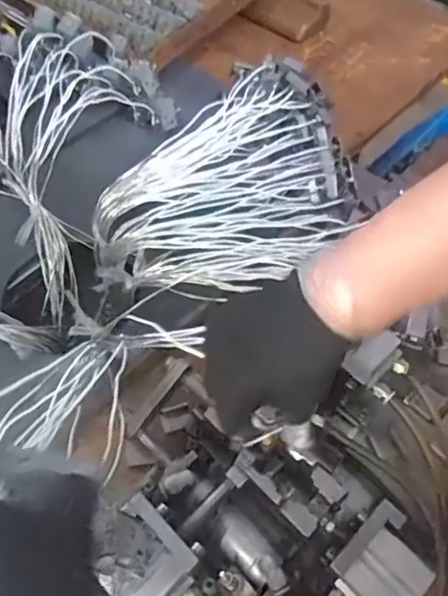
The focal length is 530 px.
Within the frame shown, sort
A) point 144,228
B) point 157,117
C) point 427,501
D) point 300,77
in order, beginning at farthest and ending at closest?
1. point 157,117
2. point 300,77
3. point 144,228
4. point 427,501

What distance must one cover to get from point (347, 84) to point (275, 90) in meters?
0.260

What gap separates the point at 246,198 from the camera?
2.037 ft

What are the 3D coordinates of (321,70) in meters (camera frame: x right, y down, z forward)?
(0.165, -0.387, 0.902)

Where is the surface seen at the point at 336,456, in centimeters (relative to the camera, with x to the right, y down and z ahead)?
(10.8, 15.2, 51.3)

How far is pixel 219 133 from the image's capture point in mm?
664

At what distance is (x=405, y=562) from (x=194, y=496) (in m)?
0.178

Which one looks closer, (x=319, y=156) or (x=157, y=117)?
(x=319, y=156)

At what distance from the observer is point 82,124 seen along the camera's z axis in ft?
2.641

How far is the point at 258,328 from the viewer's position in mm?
584

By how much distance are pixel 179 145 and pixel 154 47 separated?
295 millimetres

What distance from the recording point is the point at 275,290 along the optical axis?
58.9cm

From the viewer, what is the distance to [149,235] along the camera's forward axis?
60.0cm

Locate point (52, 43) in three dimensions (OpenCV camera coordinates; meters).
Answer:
(-0.244, -0.361, 0.756)

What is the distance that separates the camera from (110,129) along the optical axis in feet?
2.674

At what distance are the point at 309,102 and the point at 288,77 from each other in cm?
4.1

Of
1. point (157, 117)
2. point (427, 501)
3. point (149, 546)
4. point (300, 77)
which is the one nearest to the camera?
point (149, 546)

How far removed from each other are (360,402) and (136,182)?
0.364 m

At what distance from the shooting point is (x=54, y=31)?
74.4 centimetres

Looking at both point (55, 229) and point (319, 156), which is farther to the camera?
point (55, 229)

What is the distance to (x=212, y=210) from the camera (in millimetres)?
618

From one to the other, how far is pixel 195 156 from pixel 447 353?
374 mm

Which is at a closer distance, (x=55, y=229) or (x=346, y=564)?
(x=346, y=564)
